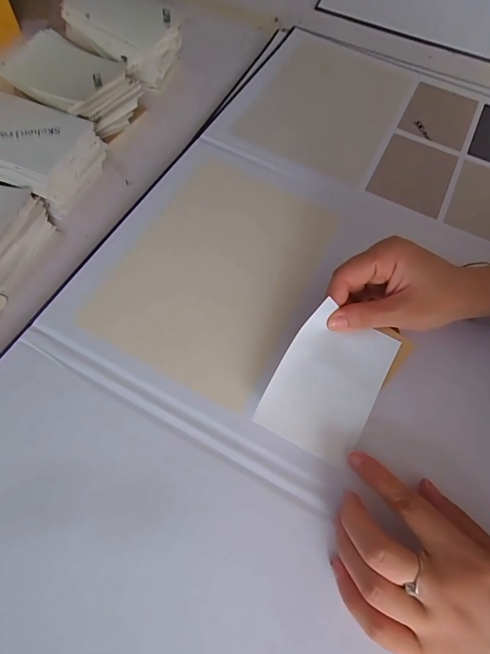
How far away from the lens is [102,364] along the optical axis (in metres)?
0.269

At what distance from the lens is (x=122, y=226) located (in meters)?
0.327

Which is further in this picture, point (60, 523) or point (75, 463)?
point (75, 463)

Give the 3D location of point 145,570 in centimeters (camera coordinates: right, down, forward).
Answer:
(-11.9, 29.1, 39.7)

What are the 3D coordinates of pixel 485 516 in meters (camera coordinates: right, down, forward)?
(0.162, 0.128, 0.231)

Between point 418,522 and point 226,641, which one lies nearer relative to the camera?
point 418,522

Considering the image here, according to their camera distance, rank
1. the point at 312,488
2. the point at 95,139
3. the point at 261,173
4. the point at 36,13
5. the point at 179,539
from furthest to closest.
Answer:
1. the point at 36,13
2. the point at 179,539
3. the point at 261,173
4. the point at 95,139
5. the point at 312,488

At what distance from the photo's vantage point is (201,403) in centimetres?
26.5

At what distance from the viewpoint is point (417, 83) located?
0.475 metres

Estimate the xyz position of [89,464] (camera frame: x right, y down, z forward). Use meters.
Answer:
(-0.208, 0.184, 0.446)

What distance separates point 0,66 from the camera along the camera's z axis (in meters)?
0.352

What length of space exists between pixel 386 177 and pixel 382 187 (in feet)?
0.051

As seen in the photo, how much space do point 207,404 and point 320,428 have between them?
0.087 m

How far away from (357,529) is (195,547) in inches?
12.42

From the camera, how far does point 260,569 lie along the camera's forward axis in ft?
1.410

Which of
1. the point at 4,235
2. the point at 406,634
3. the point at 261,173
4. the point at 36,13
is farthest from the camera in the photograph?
the point at 36,13

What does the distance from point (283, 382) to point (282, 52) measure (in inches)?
17.82

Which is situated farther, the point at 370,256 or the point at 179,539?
the point at 179,539

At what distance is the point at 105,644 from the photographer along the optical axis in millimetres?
329

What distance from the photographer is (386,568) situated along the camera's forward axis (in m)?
0.188

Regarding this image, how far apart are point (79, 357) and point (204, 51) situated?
1.522 feet

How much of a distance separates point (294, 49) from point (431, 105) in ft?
0.635

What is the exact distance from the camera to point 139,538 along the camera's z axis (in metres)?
0.422
